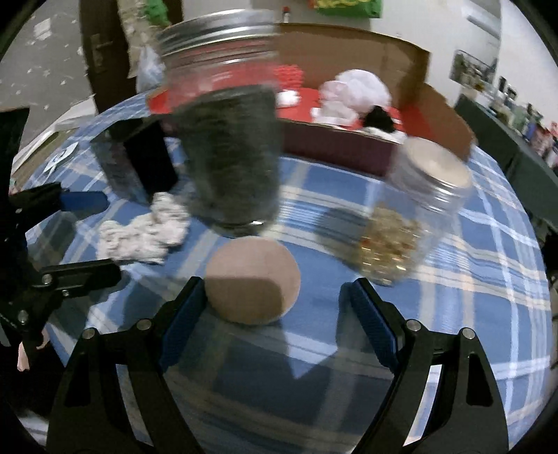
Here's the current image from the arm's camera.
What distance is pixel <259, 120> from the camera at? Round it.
roughly 9 cm

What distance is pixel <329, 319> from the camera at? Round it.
roughly 11 cm

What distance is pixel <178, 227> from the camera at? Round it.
roughly 13 cm

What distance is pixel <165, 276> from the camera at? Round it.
roughly 12 cm

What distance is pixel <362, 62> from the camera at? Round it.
roughly 28 cm

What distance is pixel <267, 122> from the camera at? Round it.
roughly 9 cm

